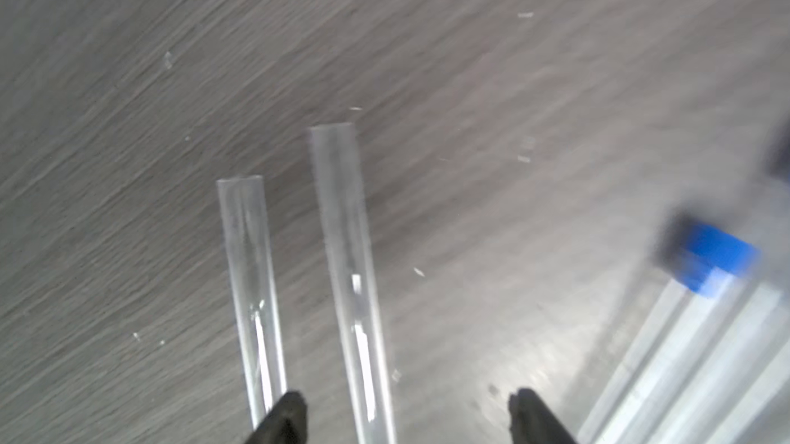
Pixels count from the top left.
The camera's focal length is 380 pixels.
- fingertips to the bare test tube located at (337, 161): 2.2cm left, 3.7cm up, 7.3cm forward
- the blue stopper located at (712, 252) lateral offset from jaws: 10.5cm right
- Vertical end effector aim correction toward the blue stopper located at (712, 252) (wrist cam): Up
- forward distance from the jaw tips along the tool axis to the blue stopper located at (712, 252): 4.2cm
